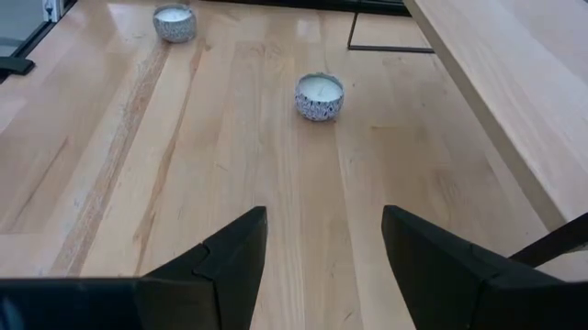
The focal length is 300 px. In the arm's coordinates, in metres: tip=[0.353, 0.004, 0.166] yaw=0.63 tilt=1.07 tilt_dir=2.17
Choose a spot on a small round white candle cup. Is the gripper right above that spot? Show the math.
Small round white candle cup: at (319, 88)
Where the gripper would land: (296, 325)
Gap right in the image ≈ 0.025 m
Gap up in the image ≈ 0.253 m
Image right, in the arm's axes = (cos(yaw), sin(yaw)) = (cos(0.63), sin(0.63)) = (0.808, 0.589)
Image up, in the arm's axes = (-sin(yaw), cos(yaw)) = (-0.589, 0.808)
Move = gap right × image right + gap up × image up = 0.025 × (0.808, 0.589) + 0.253 × (-0.589, 0.808) = (-0.129, 0.219) m
New position = tip + move = (0.353, 0.004) + (-0.129, 0.219) = (0.224, 0.223) m
Length of the move = √((-0.129)² + 0.219²) = 0.254 m
Lined up (within 0.02 m)? 0.254 ≥ 0.02, so no
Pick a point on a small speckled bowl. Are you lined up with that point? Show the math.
Small speckled bowl: at (176, 31)
Where the gripper would land: (296, 325)
Gap right in the image ≈ -0.182 m
Gap up in the image ≈ 0.382 m
Image right, in the arm's axes = (cos(yaw), sin(yaw)) = (cos(0.63), sin(0.63)) = (0.808, 0.589)
Image up, in the arm's axes = (-sin(yaw), cos(yaw)) = (-0.589, 0.808)
Move = gap right × image right + gap up × image up = -0.182 × (0.808, 0.589) + 0.382 × (-0.589, 0.808) = (-0.372, 0.201) m
New position = tip + move = (0.353, 0.004) + (-0.372, 0.201) = (-0.019, 0.205) m
Length of the move = √((-0.372)² + 0.201²) = 0.423 m
Lined up (within 0.02 m)? 0.423 ≥ 0.02, so no
